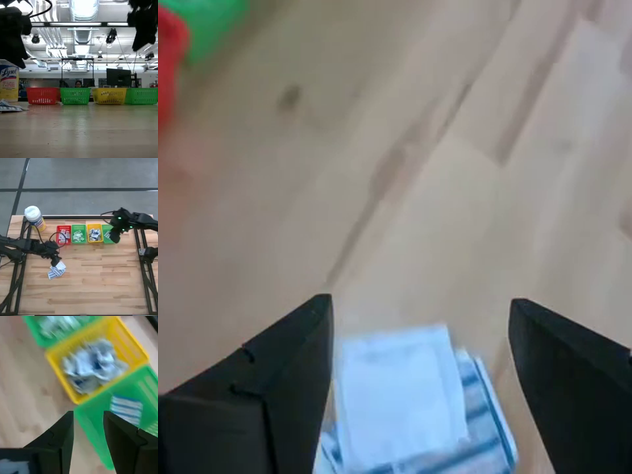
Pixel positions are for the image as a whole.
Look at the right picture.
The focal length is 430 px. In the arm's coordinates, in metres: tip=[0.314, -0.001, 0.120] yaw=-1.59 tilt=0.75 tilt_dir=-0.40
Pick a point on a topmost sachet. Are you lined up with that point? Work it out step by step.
Topmost sachet: at (398, 394)
Spot straight below the gripper: (326, 359)
Gap right in the picture ~ 0.039 m
Gap up in the picture ~ -0.018 m
Picture right, in the arm's axes = (cos(yaw), sin(yaw)) = (cos(-1.59), sin(-1.59)) = (-0.019, -1.000)
Picture up, in the arm's axes = (-sin(yaw), cos(yaw)) = (1.000, -0.019)
Move = gap right * picture right + gap up * picture up = 0.039 * (-0.019, -1.000) + (-0.018) * (1.000, -0.019) = (-0.019, -0.039) m
New position = tip + move = (0.314, -0.001) + (-0.019, -0.039) = (0.295, -0.040) m
Length of the move = sqrt((-0.019)**2 + (-0.039)**2) = 0.043 m
Lined up (within 0.02 m)? 0.043 >= 0.02, so no
